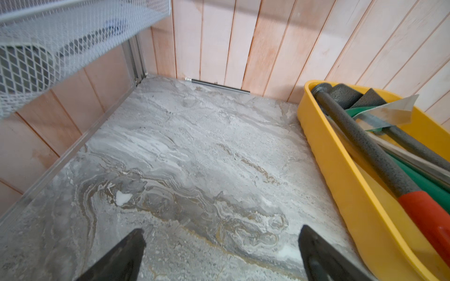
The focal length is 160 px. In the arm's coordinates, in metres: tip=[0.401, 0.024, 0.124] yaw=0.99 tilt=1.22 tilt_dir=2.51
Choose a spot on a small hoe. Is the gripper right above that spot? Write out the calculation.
Small hoe: pixel (390, 113)
Spot straight below the gripper: (208, 263)
Gap right in the picture ≈ 0.357 m
Gap up in the picture ≈ 0.232 m
Picture right, in the arm's axes = (cos(yaw), sin(yaw)) = (cos(0.99), sin(0.99)) = (0.549, 0.836)
Picture up, in the arm's axes = (-sin(yaw), cos(yaw)) = (-0.836, 0.549)
Move = gap right × picture right + gap up × picture up = 0.357 × (0.549, 0.836) + 0.232 × (-0.836, 0.549) = (0.002, 0.426) m
Target = tip + move = (0.401, 0.024) + (0.002, 0.426) = (0.403, 0.450) m
Length of the move = √(0.002² + 0.426²) = 0.426 m
Lined up (within 0.02 m)? 0.426 ≥ 0.02, so no
